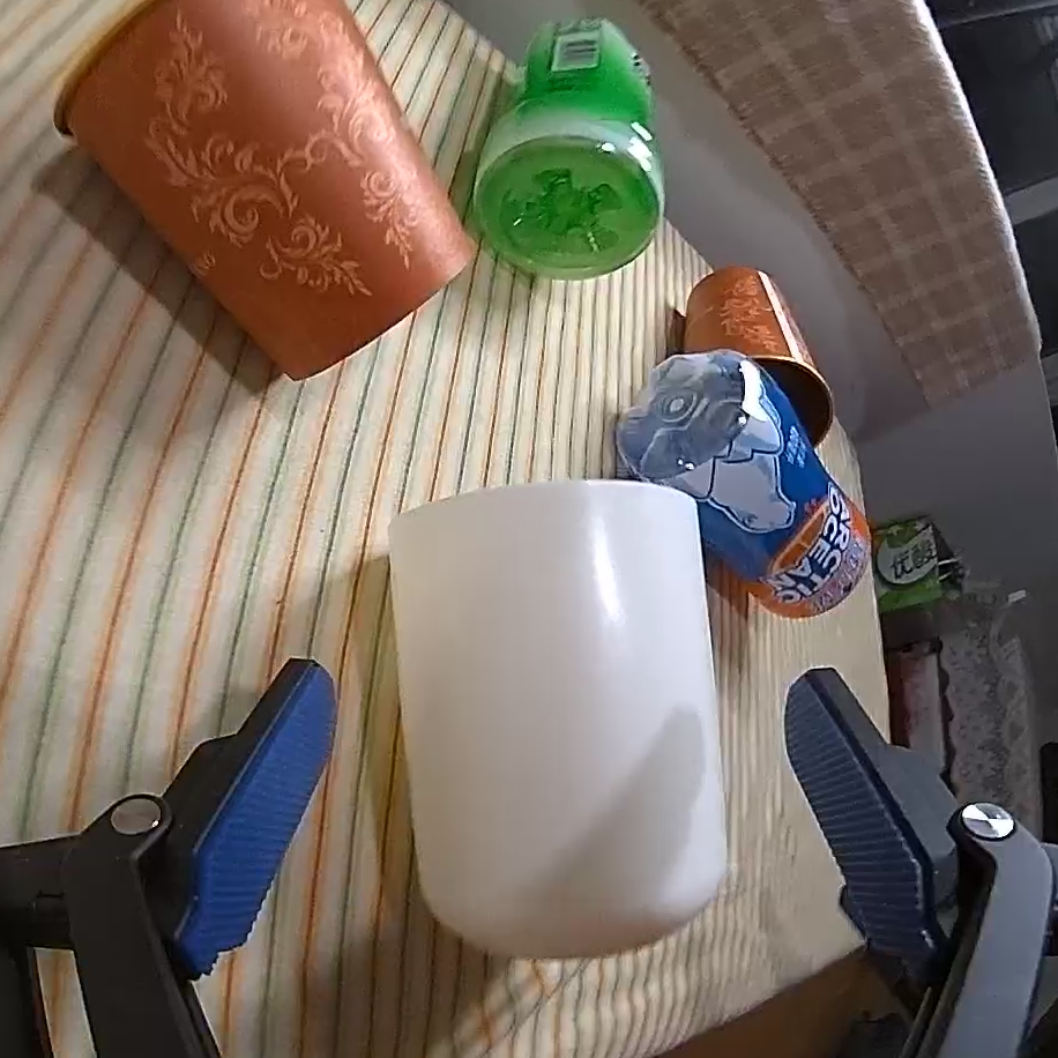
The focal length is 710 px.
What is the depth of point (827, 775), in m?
0.089
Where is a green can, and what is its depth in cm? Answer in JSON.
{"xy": [566, 187], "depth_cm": 22.0}
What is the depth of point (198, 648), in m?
0.131
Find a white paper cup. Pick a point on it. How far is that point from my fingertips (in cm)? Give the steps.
Where the fingertips would meet: pixel (552, 673), depth ≈ 13.1 cm
White paper cup: pixel (553, 635), depth ≈ 12.8 cm
Ahead = object depth − fingertip depth = 12.8 − 13.1 = -0.3 cm
Right of the fingertips ≈ 0.0 cm
Down from the fingertips ≈ -0.8 cm
Total distance = √(ahead² + right² + down²) = √((-0.3)² + 0.0² + (-0.8)²) = 0.9 cm
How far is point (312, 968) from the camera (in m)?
0.125
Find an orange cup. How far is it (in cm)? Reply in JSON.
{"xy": [239, 109], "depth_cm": 10.6}
